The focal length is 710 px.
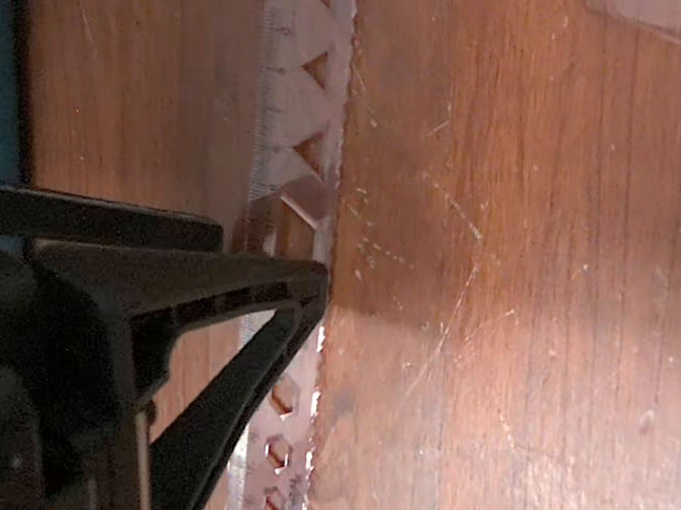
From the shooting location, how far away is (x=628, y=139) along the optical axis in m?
0.14

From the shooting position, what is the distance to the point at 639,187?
137mm

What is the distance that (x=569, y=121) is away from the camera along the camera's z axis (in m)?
0.14

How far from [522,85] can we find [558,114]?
0.035 feet

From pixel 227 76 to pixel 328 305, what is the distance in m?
0.07

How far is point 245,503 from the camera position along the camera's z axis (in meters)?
0.23

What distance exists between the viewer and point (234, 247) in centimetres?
21.6

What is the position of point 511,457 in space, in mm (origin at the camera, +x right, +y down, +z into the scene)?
(41, 45, 165)

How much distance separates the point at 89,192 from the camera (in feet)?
0.84

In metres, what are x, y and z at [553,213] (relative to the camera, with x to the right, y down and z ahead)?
(0.047, -0.009, 0.150)

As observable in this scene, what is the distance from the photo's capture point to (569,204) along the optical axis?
0.15m

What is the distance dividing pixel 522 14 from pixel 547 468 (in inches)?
3.81

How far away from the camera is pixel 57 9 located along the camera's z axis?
255 millimetres

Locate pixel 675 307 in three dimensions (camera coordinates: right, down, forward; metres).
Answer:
(0.069, 0.010, 0.135)

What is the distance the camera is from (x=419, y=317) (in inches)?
6.99

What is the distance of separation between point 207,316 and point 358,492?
0.219 feet

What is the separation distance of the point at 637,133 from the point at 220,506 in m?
0.16
